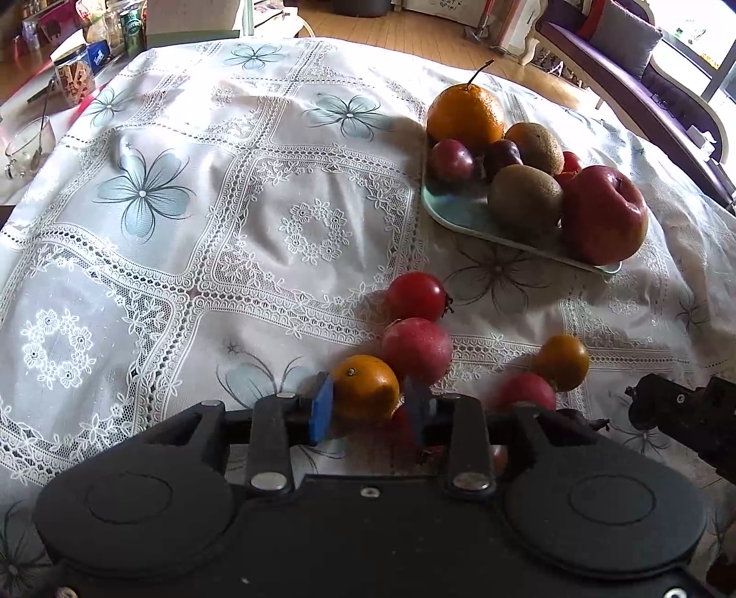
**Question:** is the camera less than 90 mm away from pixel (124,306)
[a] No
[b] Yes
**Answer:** a

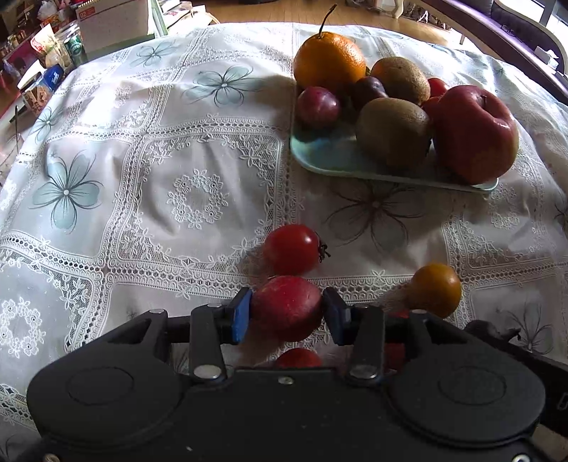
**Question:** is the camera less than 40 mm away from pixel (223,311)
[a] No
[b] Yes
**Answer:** a

